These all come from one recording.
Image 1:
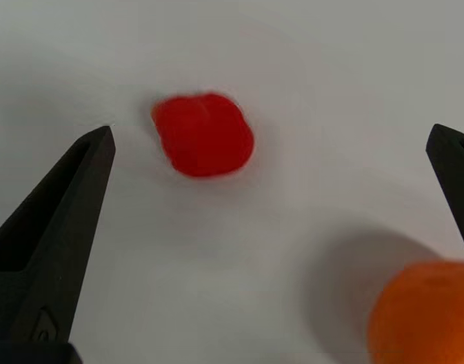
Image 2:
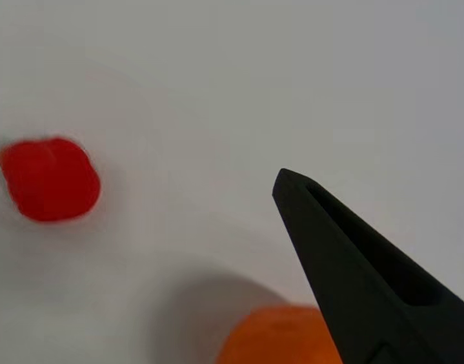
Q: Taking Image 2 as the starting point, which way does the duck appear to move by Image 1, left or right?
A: Right.
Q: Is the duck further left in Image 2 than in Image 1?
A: Yes.
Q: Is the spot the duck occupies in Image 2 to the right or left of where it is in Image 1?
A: Left.
